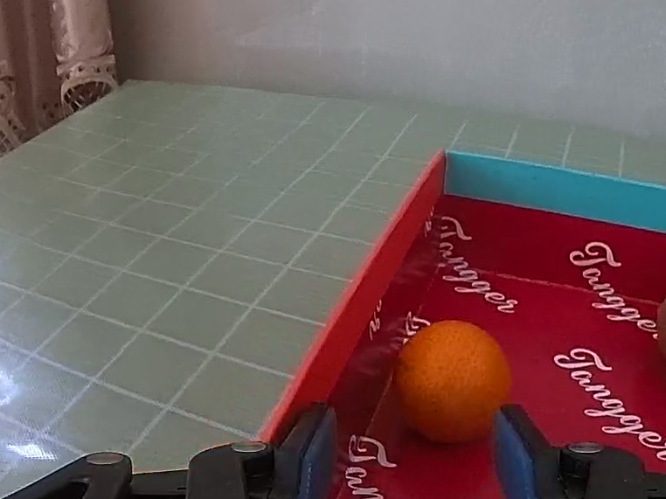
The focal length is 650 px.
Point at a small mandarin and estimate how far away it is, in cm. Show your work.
Pixel: (452, 377)
Opposite edges: (434, 323), (472, 439)
Size in pixels = sqrt((472 - 434)^2 + (439 - 323)^2) = 122 px
Physical size ≈ 4.0 cm
Depth = focal length * physical size / size in pixels = 650 * 4.0 / 122 = 21.3 cm
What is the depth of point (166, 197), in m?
0.352
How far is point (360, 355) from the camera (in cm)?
20.1
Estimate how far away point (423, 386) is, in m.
0.199
